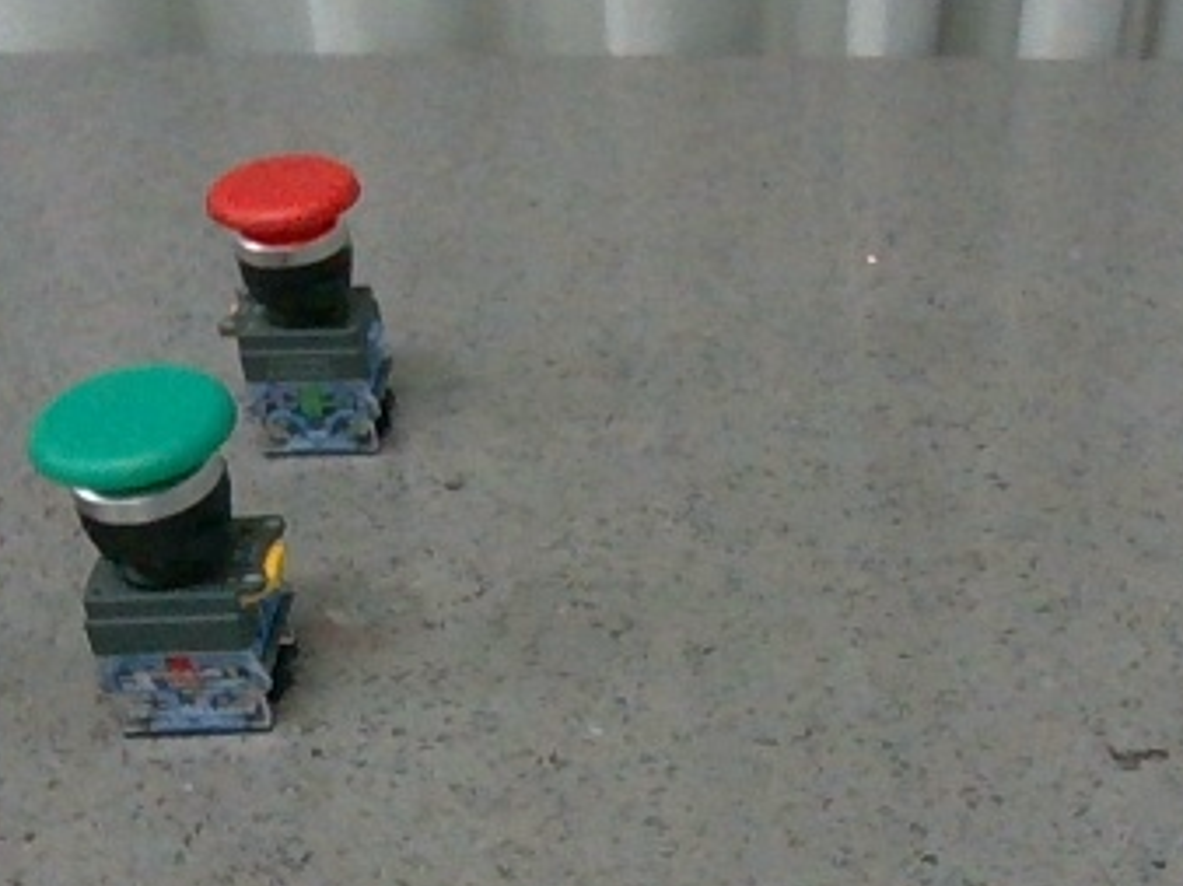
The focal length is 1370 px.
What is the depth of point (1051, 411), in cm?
40.7
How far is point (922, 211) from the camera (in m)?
0.52
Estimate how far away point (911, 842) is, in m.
0.28
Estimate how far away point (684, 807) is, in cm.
28.5
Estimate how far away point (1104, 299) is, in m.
0.47
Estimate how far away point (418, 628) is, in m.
0.33
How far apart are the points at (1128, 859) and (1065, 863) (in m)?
0.01
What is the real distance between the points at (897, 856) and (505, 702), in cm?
9.4
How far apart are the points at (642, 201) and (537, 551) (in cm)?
21.1
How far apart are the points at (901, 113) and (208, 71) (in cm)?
31.9
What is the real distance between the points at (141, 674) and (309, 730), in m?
0.04
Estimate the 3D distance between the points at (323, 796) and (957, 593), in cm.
15.6
